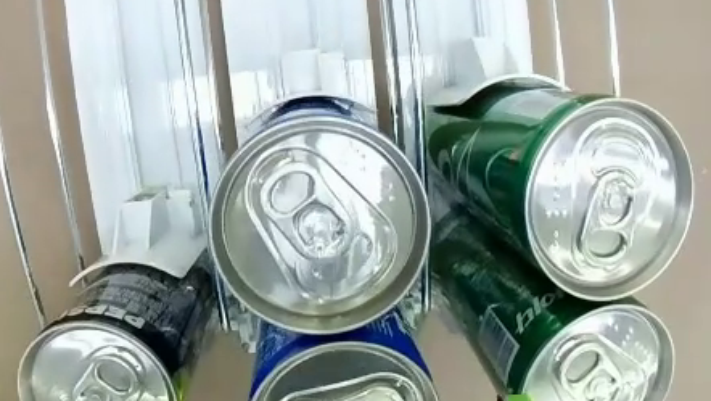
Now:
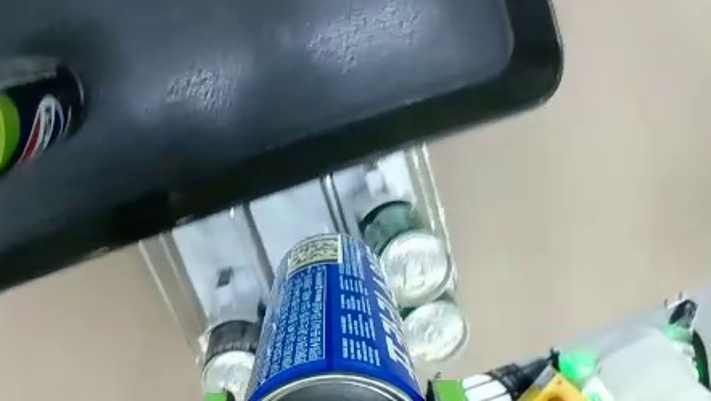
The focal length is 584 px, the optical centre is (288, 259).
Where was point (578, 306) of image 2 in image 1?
[708, 391]
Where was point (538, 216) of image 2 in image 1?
[700, 229]
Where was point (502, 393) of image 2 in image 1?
out of view
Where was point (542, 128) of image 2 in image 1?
out of view
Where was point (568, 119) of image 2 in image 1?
out of view
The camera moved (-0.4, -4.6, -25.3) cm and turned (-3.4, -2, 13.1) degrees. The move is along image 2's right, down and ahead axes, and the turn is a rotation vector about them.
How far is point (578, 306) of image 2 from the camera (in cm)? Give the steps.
Same point in image 1: (708, 391)
Lens distortion: too large to triangulate
Depth ~ 55.2 cm
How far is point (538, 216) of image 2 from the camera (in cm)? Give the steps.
Same point in image 1: (700, 229)
Lens distortion: too large to triangulate
Depth ~ 51.6 cm
